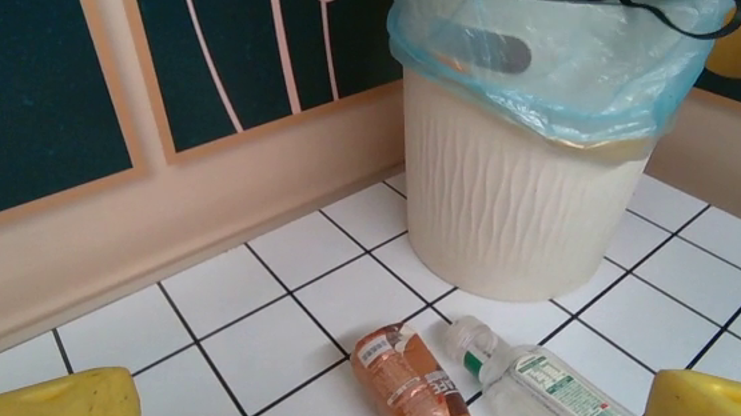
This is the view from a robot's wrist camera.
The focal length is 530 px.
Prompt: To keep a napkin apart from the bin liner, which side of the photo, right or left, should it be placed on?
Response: left

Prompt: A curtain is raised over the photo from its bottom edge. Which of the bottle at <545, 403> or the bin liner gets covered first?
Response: the bottle

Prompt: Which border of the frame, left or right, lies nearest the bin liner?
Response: right

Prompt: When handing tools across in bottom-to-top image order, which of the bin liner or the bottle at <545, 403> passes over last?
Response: the bin liner

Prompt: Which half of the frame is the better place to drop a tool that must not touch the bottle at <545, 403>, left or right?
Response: left

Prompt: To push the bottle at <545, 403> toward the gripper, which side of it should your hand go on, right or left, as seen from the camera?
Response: right

